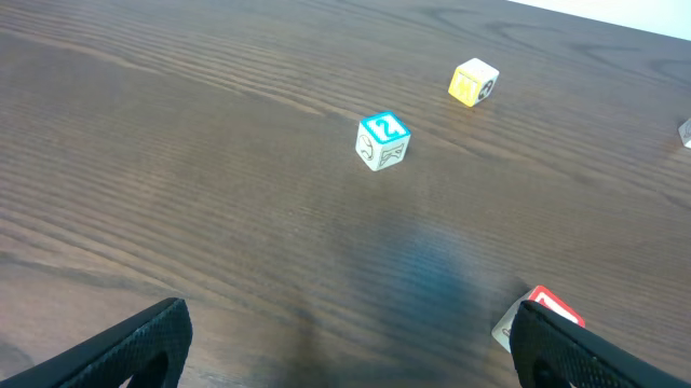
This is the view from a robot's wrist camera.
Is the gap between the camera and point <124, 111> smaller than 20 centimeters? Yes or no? No.
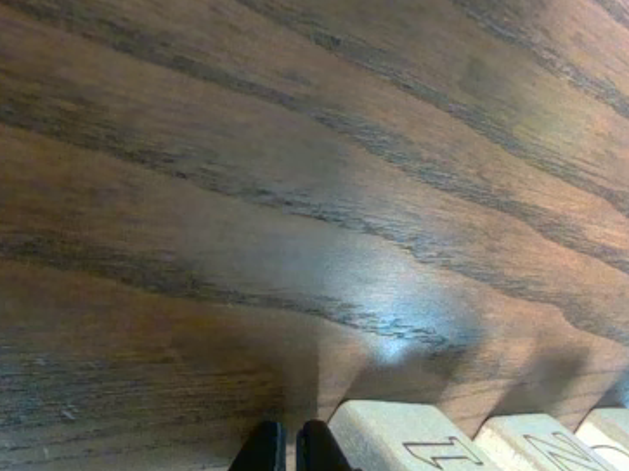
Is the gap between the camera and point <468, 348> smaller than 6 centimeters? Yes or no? No.
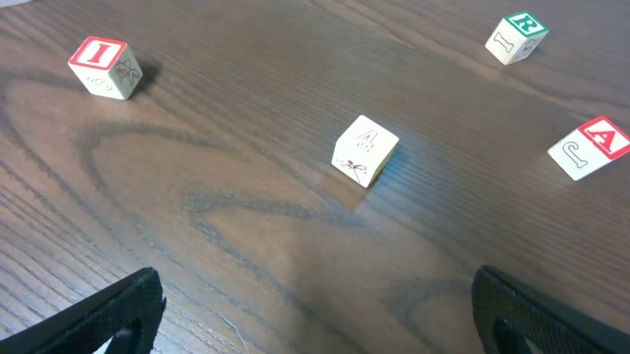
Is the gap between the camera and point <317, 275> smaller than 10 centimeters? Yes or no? No.
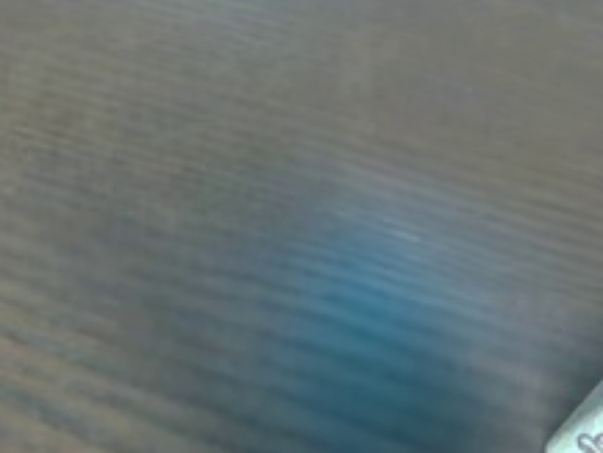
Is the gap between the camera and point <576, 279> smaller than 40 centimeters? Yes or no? Yes.
